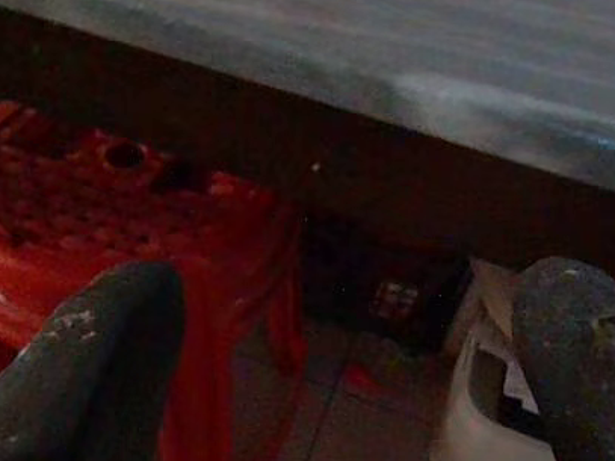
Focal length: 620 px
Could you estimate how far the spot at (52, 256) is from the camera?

0.440m

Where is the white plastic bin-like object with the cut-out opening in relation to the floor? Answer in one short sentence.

It is on the tiled floor.

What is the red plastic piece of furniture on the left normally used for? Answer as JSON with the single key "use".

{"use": "sitting on"}

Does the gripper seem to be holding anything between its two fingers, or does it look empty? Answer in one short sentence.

The gripper looks empty, with its two fingers spread apart.

